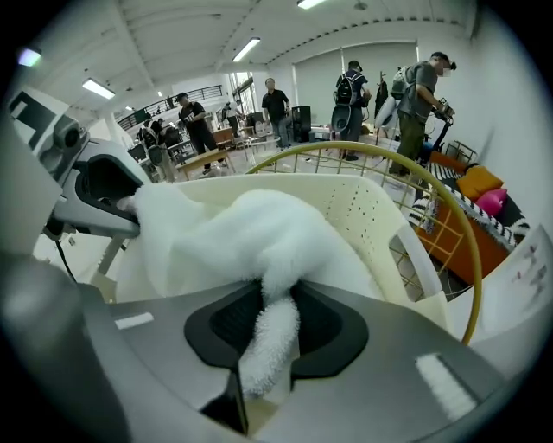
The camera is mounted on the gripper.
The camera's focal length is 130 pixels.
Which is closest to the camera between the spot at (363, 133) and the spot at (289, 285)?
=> The spot at (289, 285).
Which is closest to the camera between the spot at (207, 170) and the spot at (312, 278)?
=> The spot at (312, 278).
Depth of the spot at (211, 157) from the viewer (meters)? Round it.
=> 1.8 m.
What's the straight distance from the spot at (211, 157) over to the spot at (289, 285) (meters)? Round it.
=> 2.2 m.
